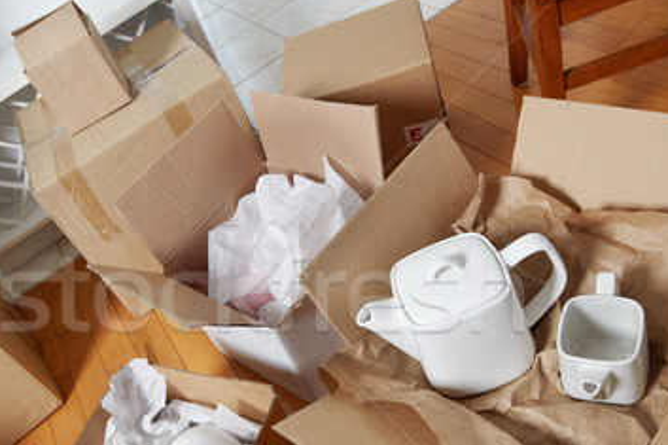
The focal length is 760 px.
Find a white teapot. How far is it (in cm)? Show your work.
Pixel: (464, 311)
Edges: (362, 326), (566, 279)
Span in the image = √((566 - 362)² + (326 - 279)²) = 209 px
Real span ≈ 21.1 cm
Distance from the camera = focal length × real span / span in the image = 760 × 21.1 / 209 = 76.7 cm
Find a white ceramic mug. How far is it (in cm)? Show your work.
Pixel: (602, 345)
Edges: (598, 273), (606, 402)
Span in the image = √((606 - 598)² + (402 - 273)²) = 129 px
Real span ≈ 13.2 cm
Distance from the camera = focal length × real span / span in the image = 760 × 13.2 / 129 = 77.8 cm
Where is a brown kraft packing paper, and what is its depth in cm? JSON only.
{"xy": [536, 400], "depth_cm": 80.0}
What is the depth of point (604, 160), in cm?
84.3
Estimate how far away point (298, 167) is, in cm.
117.4
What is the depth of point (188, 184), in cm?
113.3
